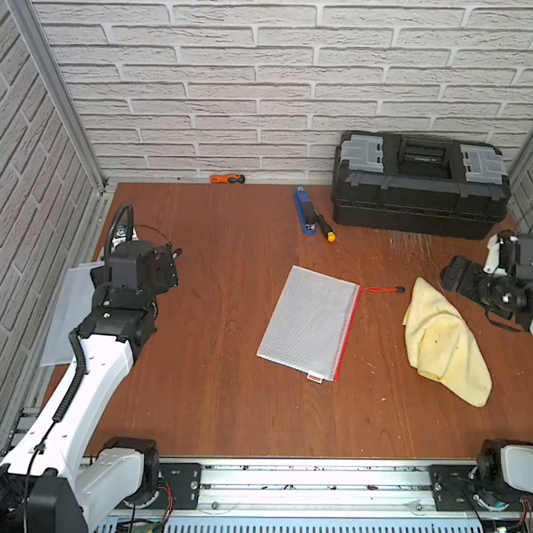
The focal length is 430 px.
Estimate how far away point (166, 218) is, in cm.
115.2
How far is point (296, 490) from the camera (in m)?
0.768
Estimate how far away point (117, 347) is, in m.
0.543
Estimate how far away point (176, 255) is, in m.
1.065
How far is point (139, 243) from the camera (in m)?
0.661
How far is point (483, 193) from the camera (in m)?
0.984
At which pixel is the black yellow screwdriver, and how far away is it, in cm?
(325, 227), 111.4 cm
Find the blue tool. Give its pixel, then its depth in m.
(308, 216), 1.089 m
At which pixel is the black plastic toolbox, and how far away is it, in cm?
(412, 187), 99.6 cm
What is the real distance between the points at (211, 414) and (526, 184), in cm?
101.9
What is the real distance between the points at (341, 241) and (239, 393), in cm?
44.9
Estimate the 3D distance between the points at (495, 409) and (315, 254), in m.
0.506
